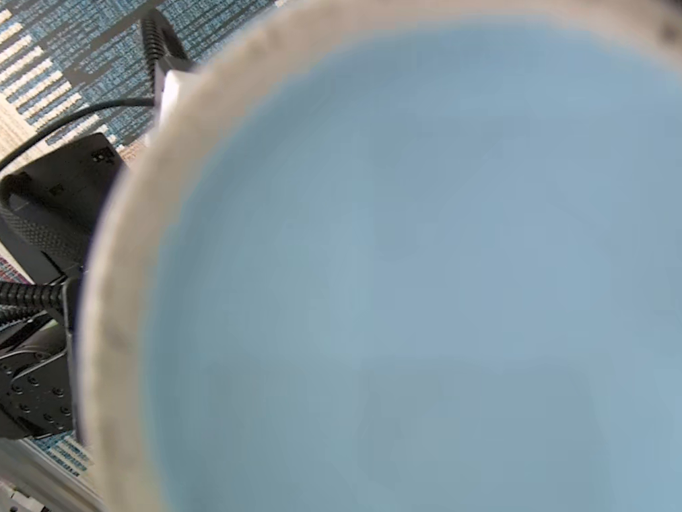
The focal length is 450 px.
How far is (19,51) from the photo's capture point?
62.1 centimetres

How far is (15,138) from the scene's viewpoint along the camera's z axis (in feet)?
2.13

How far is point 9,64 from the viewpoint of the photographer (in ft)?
2.05

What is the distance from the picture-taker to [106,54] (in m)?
0.62

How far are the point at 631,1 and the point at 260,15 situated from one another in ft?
2.07

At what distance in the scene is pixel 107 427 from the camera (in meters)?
0.07

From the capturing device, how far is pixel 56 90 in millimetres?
634

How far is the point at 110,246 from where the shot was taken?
0.07m

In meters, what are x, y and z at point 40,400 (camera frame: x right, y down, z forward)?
(-0.163, 0.077, 0.290)

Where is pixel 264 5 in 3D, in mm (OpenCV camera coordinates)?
(-87, -291, 609)

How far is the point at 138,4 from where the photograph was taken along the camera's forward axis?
0.61 m

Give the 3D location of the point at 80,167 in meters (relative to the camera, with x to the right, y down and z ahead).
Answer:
(-0.128, -0.041, 0.264)

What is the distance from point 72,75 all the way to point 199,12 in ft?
0.55

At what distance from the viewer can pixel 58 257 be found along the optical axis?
267 millimetres
